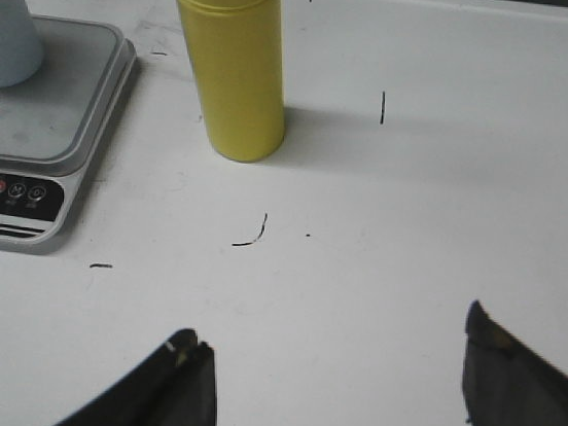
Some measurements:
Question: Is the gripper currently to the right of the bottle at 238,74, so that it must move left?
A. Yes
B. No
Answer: A

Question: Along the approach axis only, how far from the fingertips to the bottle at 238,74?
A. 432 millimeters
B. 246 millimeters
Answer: B

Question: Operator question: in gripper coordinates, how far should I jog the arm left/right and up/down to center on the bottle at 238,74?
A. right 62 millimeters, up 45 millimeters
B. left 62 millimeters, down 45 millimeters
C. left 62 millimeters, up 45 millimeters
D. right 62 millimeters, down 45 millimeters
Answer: C

